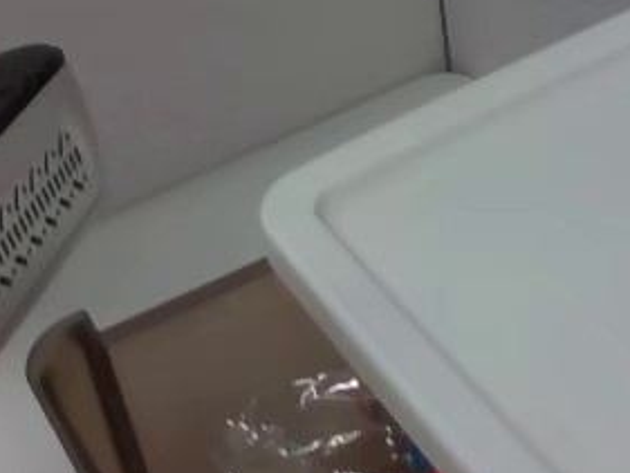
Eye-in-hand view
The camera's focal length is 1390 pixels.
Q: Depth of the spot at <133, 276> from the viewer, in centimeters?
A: 75.5 centimeters
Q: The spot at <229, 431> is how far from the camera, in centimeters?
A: 58.0 centimeters
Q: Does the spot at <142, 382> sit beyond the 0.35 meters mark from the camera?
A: yes
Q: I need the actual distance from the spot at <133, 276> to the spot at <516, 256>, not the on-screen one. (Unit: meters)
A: 0.448 meters
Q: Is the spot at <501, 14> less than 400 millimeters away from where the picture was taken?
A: no
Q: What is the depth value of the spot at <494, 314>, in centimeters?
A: 32.0 centimeters
